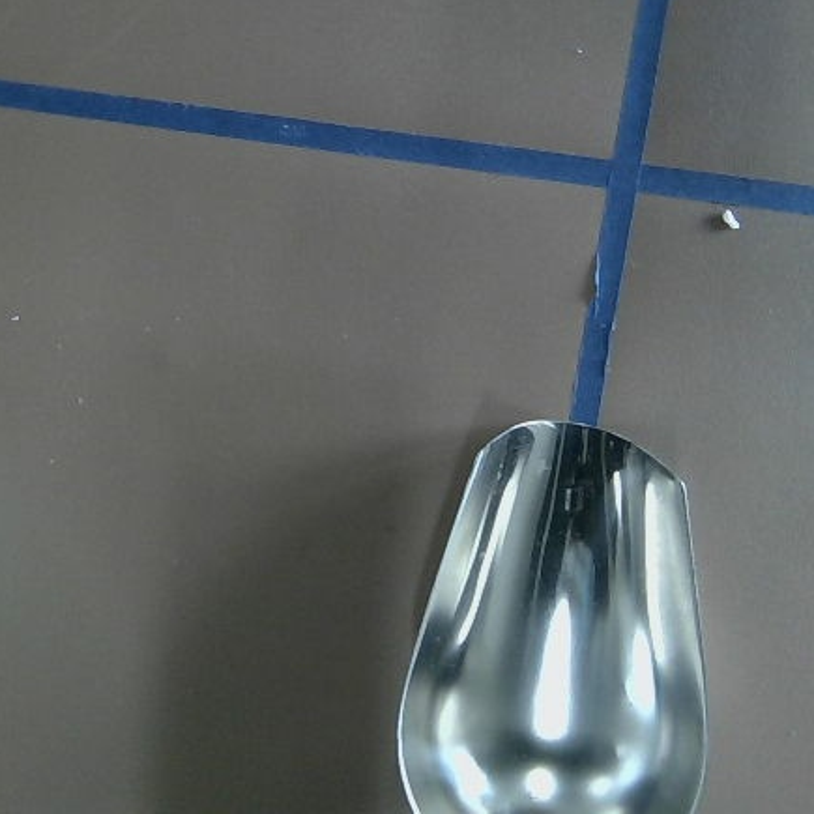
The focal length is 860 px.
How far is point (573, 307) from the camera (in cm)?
30.8
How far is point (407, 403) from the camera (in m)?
0.315
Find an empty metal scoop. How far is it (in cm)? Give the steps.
Pixel: (567, 648)
Endpoints: (423, 617), (698, 617)
Size in the image = 698 - 423 = 275 px
Physical size ≈ 9.2 cm
Depth = focal length * physical size / size in the image = 860 * 9.2 / 275 = 28.8 cm
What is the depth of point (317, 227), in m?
0.316
